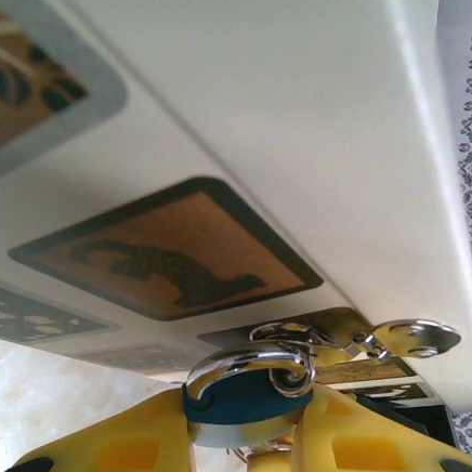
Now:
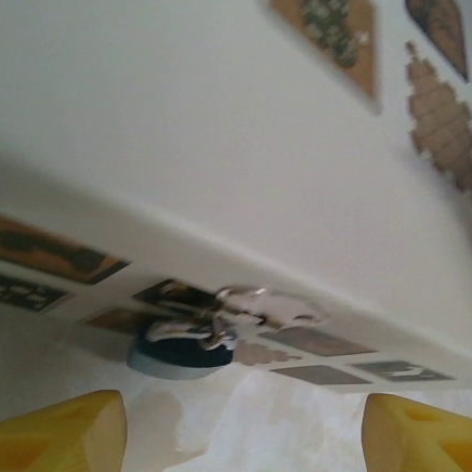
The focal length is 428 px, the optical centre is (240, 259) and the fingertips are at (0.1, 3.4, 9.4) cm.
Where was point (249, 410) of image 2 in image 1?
[44, 355]
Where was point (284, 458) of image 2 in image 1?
[61, 406]
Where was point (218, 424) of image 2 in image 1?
[4, 358]
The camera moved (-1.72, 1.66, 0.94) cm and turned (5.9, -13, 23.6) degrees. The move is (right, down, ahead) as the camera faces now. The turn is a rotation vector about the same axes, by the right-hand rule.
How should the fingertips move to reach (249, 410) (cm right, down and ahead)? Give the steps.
Same point in image 1: (44, 355)
Lens distortion: small
With the camera's turn undone = (44, 355) rotated by (-5.9, 13, -23.6) degrees = (205, 444)
Shift in x = 205 - 249 = -44 px
Pixels from centre = 205 - 240 = -35 px
Depth = (focal length × move right - pixels from centre × move ahead) / shift = (428 × (-1.72) - (-35) × 0.94) / (-44) = (-736.16 - (-32.9)) / (-44) = -703.26 / (-44) = 16.0 cm
Right of the camera = (x - centre x) × depth / focal length = (249 - 240) × 16.0 / 428 = 0.3 cm
Down from the camera = (y - centre y) × depth / focal length = (410 - 259) × 16.0 / 428 = 5.6 cm
From the fingertips = (right, down, depth) - fingertips = (0.3, 5.6, 16.0) - (0.1, 3.4, 9.4) = (0.2, 2.2, 6.6) cm
If I closed now, would that point be between the fingertips? no
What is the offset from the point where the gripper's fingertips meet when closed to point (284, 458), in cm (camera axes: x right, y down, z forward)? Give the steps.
Same point in image 1: (61, 406)
Lens distortion: small
With the camera's turn undone = (61, 406) rotated by (-5.9, 13, -23.6) degrees = (239, 488)
Shift in x = 239 - 284 = -45 px
Pixels from centre = 239 - 240 = -1 px
Depth = (focal length × move right - pixels from centre × move ahead) / shift = (428 × (-1.72) - (-1) × 0.94) / (-45) = (-736.16 - (-0.94)) / (-45) = -735.22 / (-45) = 16.3 cm
Right of the camera = (x - centre x) × depth / focal length = (284 - 240) × 16.3 / 428 = 1.7 cm
Down from the camera = (y - centre y) × depth / focal length = (458 - 259) × 16.3 / 428 = 7.6 cm
From the fingertips = (right, down, depth) - fingertips = (1.7, 7.6, 16.3) - (0.1, 3.4, 9.4) = (1.6, 4.2, 6.9) cm
If I closed now, would that point be between the fingertips? no
